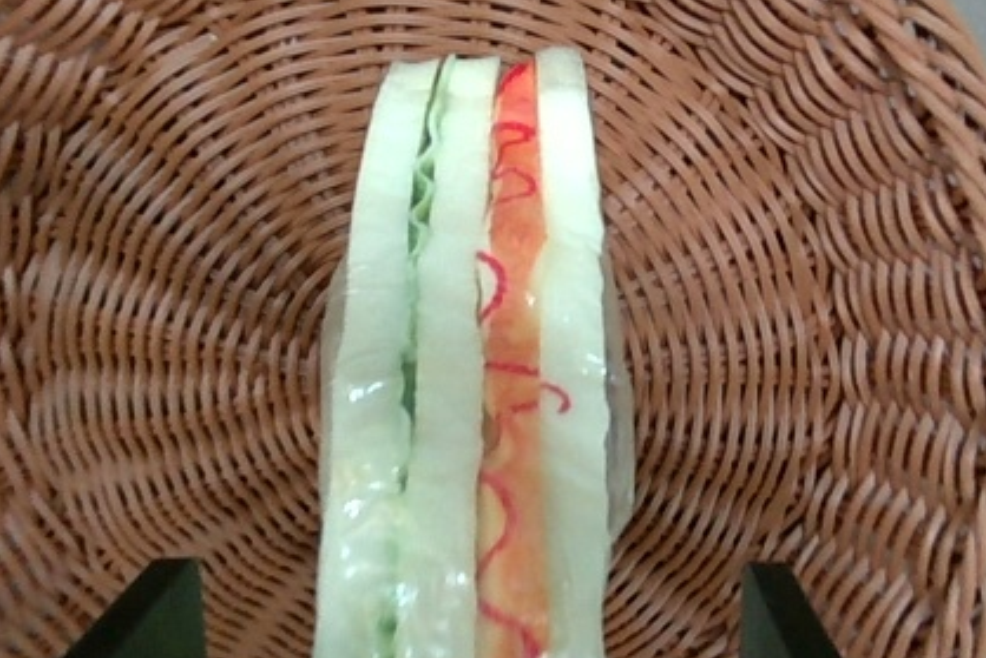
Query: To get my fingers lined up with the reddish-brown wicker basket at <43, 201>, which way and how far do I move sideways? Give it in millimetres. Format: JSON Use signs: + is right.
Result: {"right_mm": -119}
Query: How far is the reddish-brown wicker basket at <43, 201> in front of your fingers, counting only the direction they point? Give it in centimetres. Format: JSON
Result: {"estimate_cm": 8.6}
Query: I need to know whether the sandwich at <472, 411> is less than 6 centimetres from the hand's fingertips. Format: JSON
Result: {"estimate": true}
